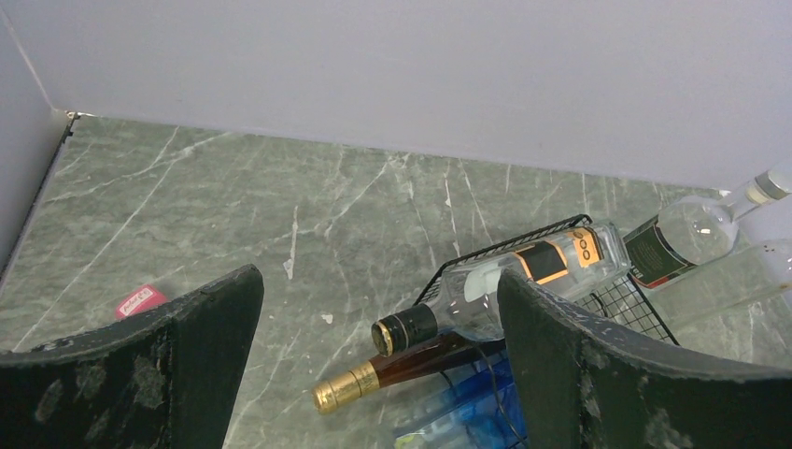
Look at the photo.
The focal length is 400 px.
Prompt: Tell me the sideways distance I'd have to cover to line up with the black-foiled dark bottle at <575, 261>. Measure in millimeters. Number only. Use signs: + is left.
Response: -173

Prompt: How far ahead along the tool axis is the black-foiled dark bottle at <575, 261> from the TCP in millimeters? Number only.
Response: 133

